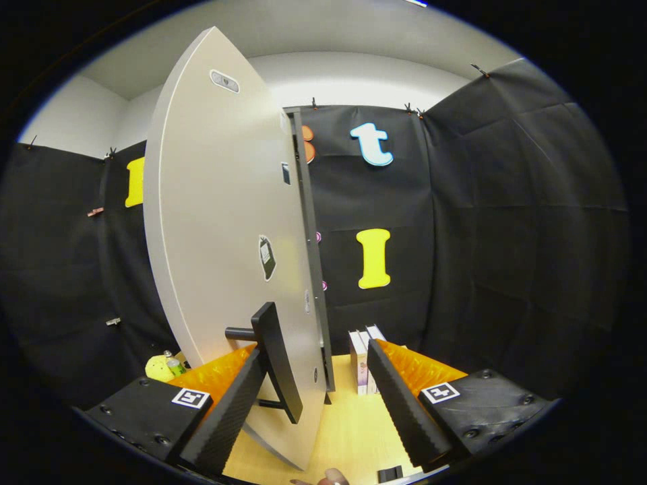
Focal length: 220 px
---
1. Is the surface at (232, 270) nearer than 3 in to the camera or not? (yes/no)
no
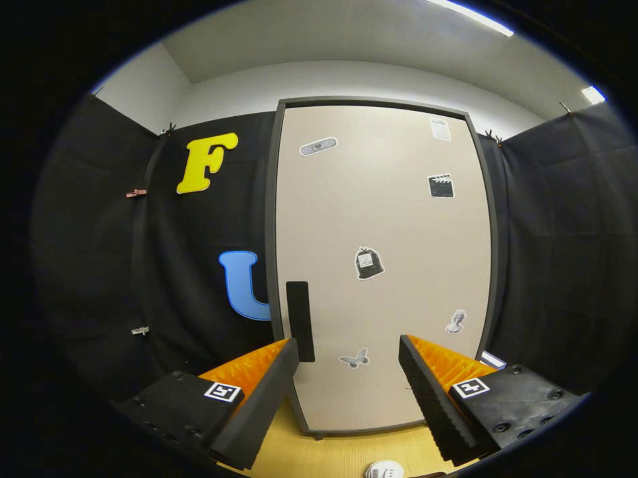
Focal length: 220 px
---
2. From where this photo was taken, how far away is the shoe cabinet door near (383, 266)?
about 10.7 in
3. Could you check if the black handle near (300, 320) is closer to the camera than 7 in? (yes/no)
no
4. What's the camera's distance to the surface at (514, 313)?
about 23.1 in
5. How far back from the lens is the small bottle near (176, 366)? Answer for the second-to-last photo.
about 20.6 in
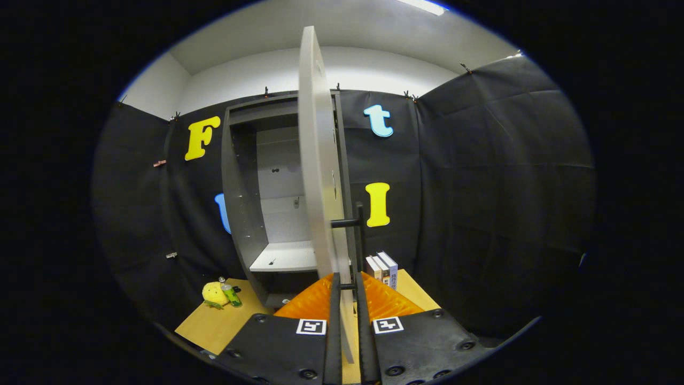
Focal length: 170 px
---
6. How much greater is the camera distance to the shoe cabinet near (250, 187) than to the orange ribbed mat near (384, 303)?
about 21.9 in
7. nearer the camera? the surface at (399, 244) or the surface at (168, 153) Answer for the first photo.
the surface at (168, 153)
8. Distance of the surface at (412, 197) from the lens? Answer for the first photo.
about 34.2 in
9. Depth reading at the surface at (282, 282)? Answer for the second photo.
about 11.1 in
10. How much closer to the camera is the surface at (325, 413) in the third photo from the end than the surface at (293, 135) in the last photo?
10.1 in
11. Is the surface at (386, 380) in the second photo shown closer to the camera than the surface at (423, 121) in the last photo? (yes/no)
yes
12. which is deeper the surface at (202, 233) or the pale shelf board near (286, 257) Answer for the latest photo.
the surface at (202, 233)
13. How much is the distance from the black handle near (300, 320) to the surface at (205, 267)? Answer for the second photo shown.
about 25.3 in
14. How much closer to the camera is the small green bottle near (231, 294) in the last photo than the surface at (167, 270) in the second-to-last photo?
8.7 in
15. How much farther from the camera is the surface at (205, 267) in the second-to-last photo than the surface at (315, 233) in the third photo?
24.5 in
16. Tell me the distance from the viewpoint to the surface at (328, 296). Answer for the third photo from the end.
about 35.5 in
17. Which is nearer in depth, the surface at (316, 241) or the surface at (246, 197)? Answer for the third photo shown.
the surface at (316, 241)
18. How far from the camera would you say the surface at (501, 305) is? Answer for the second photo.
about 26.6 in
